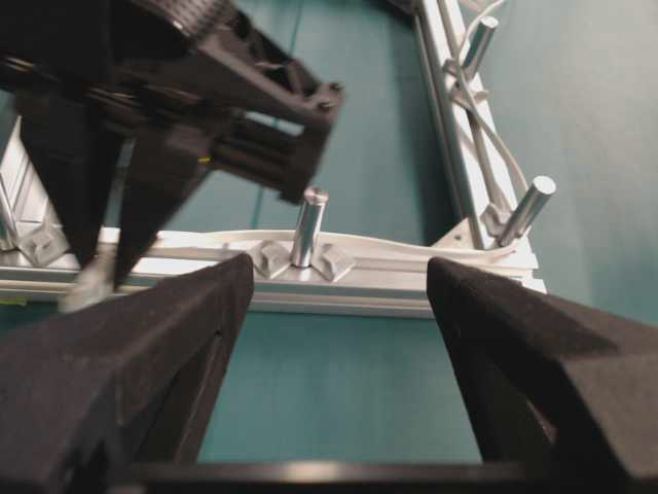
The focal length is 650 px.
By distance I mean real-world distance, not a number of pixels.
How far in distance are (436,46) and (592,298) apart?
0.23m

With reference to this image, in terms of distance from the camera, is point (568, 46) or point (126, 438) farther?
point (568, 46)

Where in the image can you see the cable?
[411,248]

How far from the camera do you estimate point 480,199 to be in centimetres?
40.7

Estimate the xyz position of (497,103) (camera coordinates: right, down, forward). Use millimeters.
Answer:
(142, -110, 517)

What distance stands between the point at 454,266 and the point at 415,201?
0.947 ft

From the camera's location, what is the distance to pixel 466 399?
0.449ft

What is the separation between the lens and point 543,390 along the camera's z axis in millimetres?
96

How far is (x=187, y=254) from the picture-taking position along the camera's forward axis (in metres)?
0.34

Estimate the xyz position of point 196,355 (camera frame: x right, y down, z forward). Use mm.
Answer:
(-25, 24, 138)

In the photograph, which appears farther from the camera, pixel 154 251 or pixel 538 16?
pixel 538 16

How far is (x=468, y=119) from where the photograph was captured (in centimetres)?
45.7

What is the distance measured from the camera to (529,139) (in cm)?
49.6

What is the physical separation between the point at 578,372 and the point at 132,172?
0.559 feet

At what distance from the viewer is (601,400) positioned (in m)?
0.09

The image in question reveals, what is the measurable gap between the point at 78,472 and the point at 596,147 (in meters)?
0.50

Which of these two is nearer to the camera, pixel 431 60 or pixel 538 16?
pixel 431 60

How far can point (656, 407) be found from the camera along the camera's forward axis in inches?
3.43
